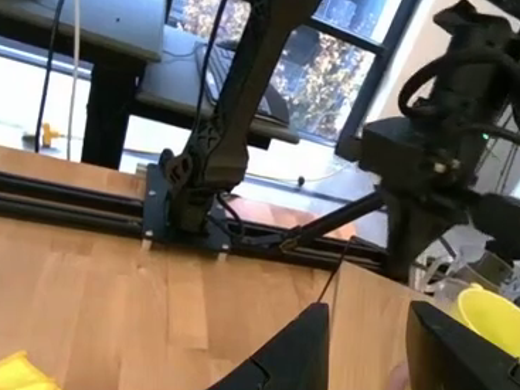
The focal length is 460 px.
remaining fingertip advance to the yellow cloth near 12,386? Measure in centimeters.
23.2
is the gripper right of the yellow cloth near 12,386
yes
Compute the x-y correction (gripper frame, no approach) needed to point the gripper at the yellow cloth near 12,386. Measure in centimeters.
left by 28.5; down by 20.0
